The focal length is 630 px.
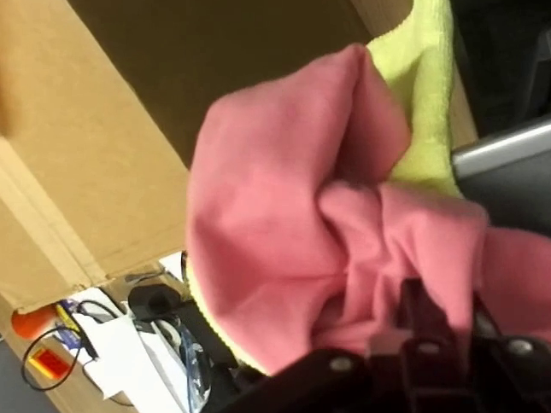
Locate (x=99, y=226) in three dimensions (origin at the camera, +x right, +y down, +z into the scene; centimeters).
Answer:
(-12.8, 1.5, 47.3)

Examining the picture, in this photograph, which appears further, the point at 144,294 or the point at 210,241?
the point at 144,294

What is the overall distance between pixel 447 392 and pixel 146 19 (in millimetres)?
346

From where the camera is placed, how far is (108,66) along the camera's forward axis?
375 mm

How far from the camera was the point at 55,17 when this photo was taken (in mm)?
376

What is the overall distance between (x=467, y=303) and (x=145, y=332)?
91.9 centimetres

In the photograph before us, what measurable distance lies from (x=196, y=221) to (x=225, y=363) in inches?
30.85

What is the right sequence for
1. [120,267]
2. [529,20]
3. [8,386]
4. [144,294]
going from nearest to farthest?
[120,267], [144,294], [529,20], [8,386]

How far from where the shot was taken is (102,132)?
1.348ft

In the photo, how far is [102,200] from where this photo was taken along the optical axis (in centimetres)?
45.2

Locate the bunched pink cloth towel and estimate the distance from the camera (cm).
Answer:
(279, 200), 18.0 cm

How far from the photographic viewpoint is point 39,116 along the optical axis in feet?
1.437

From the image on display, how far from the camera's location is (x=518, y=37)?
1.213 m

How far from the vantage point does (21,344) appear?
144.4 centimetres

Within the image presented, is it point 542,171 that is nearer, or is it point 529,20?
point 542,171

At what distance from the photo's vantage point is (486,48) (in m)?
1.256

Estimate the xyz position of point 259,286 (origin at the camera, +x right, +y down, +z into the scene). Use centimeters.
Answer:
(-0.5, 2.3, 18.3)

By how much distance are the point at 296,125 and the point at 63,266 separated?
39.8cm
